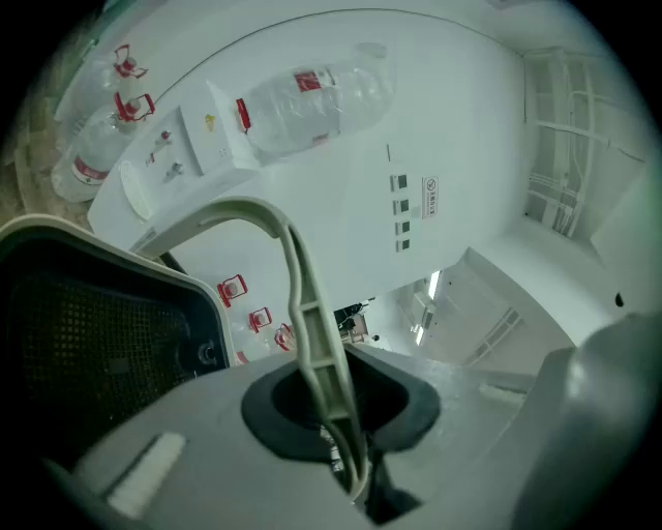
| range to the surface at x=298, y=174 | 59.5 centimeters. |
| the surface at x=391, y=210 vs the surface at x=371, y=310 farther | The surface at x=371, y=310. |
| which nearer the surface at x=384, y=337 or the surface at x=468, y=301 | The surface at x=468, y=301. |
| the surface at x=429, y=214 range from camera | 82.2 centimeters. |
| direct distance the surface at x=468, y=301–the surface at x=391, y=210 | 332.9 centimeters. |
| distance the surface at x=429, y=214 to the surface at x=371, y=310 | 393.6 centimeters. |
